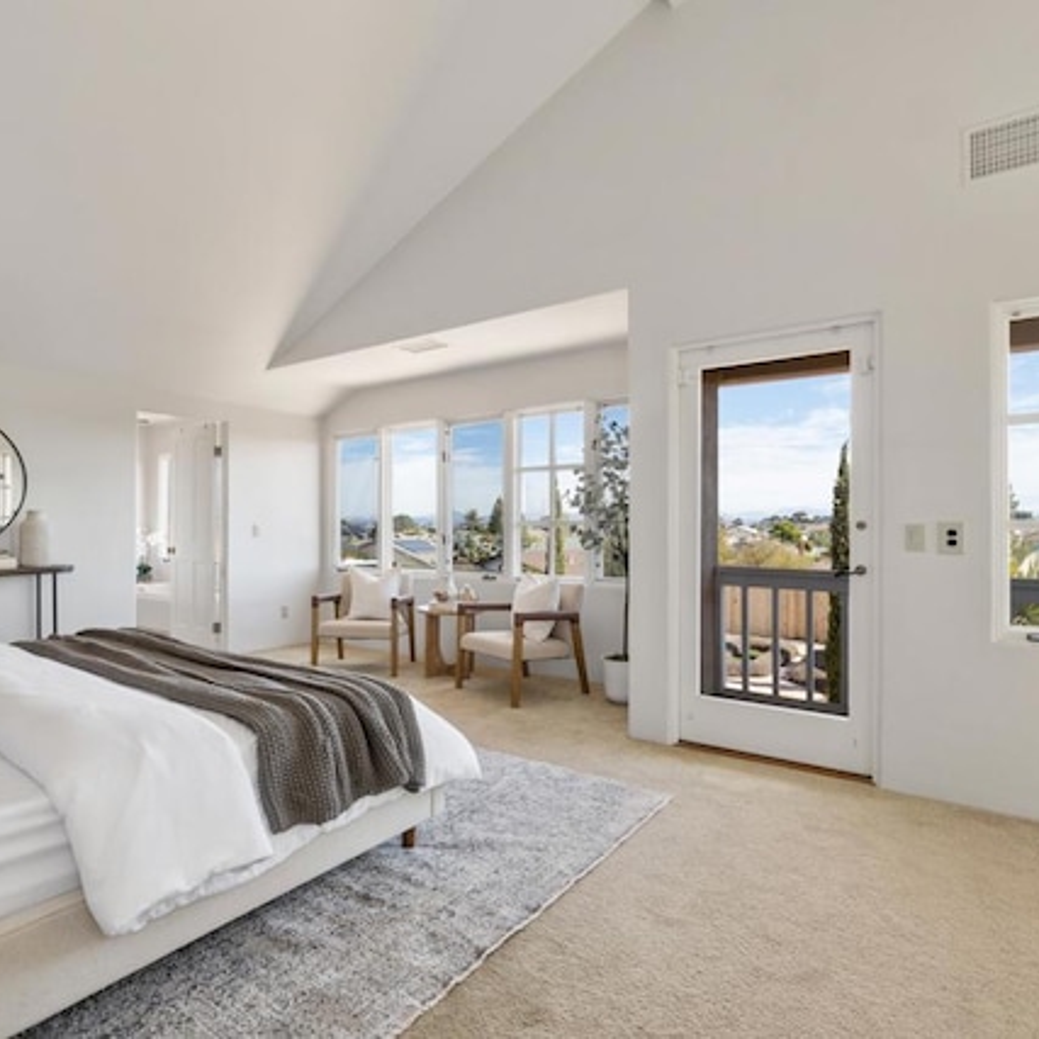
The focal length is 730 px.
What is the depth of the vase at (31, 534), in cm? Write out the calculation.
Opposite edges: (33, 508), (33, 567)
Real size ~ 38.2 cm
Size in the image = 567 - 508 = 59 px
Depth = focal length * real size / size in the image = 730 * 38.2 / 59 = 472.6 cm
